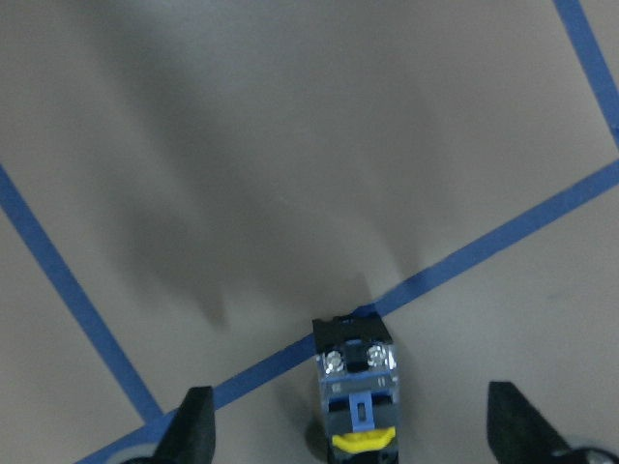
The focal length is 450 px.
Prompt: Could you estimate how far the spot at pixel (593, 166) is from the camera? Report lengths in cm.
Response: 19.5 centimeters

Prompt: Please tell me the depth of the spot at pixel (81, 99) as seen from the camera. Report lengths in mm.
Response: 184 millimeters

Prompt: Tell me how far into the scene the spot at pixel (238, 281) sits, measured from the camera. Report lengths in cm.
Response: 19.6 centimeters

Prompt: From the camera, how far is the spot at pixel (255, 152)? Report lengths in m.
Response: 0.189 meters

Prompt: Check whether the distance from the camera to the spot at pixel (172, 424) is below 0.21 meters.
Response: yep

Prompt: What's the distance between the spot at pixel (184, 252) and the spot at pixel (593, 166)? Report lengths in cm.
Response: 18.1 centimeters

